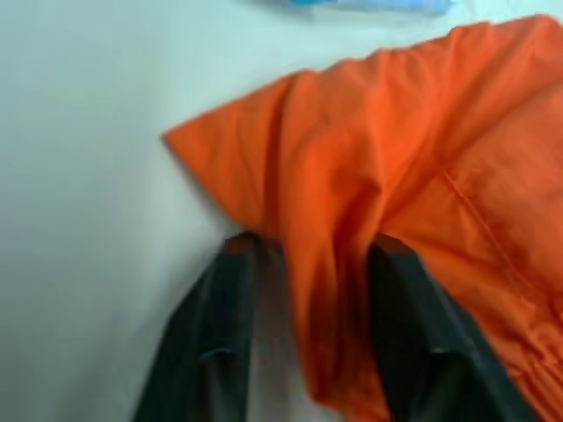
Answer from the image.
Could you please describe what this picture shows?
A close, slightly blurry view shows two dark gripper fingers at a crumpled orange cloth on a pale surface, with part of a blue object at the top edge.
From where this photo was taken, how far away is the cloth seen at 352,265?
It's roughly 82 millimeters from the lens.
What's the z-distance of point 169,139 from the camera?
Maybe 96 millimeters.
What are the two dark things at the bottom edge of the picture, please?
The gripper's fingers
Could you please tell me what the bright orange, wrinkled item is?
A piece of cloth
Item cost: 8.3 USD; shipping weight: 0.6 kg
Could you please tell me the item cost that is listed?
The listed item cost is 8.3 USD.
